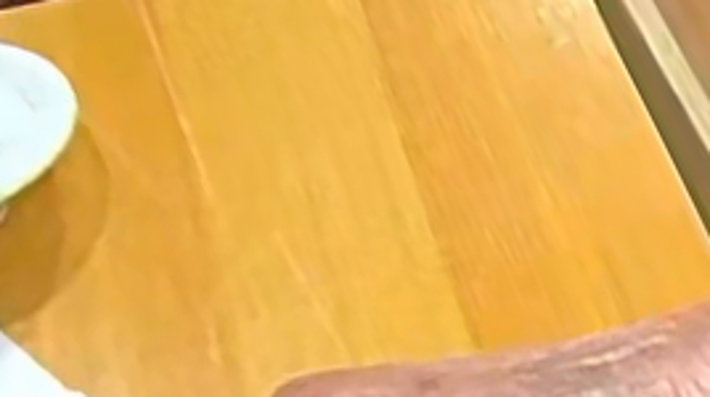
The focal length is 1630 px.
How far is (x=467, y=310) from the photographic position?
335mm

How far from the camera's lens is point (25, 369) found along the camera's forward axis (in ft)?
1.06

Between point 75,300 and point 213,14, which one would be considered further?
point 213,14

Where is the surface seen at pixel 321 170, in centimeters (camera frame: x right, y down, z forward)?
(-0.7, -0.6, 35.8)

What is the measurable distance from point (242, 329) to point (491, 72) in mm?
86

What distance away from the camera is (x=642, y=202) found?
13.30 inches

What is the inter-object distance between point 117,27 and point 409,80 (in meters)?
0.07

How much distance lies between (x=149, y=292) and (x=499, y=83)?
0.306 ft

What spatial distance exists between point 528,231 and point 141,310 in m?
0.08

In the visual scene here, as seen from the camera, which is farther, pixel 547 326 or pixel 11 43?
pixel 11 43

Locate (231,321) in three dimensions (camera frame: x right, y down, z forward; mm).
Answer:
(-25, 25, 335)

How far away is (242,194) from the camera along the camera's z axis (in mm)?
356

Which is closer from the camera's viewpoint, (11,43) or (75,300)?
(75,300)

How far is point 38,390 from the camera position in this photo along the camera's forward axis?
1.051 feet

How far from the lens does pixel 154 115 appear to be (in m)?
0.37

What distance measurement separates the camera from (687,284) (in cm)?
32.8

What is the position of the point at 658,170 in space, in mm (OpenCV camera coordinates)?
(64, -6, 339)

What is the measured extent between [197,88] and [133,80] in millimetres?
15

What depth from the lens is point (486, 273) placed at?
13.33 inches

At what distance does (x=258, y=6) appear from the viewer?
1.286ft

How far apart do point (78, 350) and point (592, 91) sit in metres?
0.12
